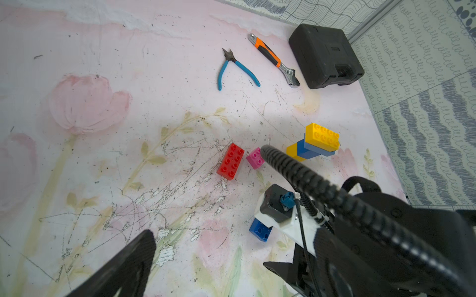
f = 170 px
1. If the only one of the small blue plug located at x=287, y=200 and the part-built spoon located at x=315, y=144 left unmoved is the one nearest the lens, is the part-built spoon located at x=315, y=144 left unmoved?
no
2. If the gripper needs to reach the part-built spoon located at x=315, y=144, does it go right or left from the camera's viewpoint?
right
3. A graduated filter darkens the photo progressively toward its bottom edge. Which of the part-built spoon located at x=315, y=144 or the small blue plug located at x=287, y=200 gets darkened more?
the small blue plug
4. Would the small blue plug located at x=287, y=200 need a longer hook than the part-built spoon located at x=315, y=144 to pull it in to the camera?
no
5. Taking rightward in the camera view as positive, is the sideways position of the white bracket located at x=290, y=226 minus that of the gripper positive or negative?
positive
